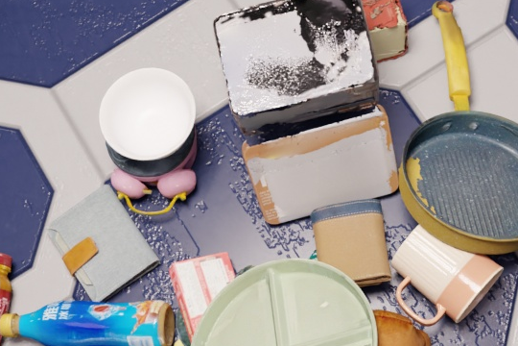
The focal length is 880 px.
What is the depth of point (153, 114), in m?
1.052
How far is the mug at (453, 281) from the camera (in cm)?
104.7
